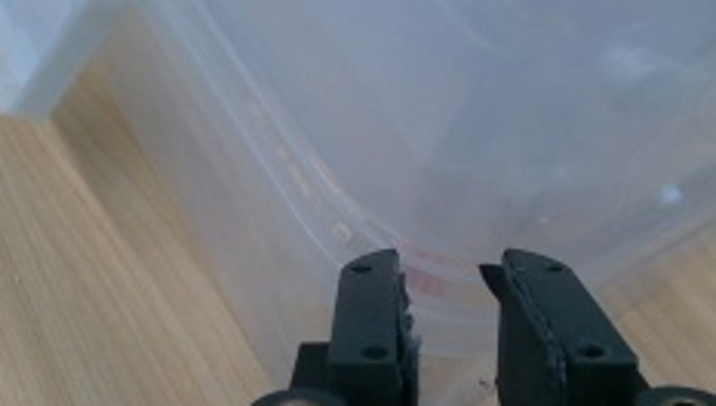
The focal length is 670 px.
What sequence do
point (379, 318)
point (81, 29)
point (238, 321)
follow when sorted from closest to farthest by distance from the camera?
point (379, 318)
point (81, 29)
point (238, 321)

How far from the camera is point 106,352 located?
0.670 ft

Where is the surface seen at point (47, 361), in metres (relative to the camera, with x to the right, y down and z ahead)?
(-0.092, 0.047, 0.199)

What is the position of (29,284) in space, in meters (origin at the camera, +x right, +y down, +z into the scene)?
(-0.102, 0.026, 0.213)

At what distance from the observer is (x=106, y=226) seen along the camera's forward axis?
0.754ft

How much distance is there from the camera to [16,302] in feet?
0.68

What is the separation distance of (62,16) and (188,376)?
0.11 meters

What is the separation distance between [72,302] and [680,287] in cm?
22.5

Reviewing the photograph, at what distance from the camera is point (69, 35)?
0.18 m

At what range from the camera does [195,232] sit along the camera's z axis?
234 millimetres

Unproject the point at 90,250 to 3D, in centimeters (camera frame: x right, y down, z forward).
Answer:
(-8.7, 1.6, 22.4)

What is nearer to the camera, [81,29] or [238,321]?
[81,29]

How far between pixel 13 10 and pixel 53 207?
0.07 metres

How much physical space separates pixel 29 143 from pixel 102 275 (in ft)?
0.20

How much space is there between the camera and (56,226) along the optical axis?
22.6cm

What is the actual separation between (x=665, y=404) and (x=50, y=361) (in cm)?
18.2

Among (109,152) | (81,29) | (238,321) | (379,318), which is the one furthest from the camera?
(109,152)

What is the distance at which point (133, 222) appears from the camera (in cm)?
23.3

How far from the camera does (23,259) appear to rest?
21.7 centimetres

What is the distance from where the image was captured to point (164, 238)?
0.758ft
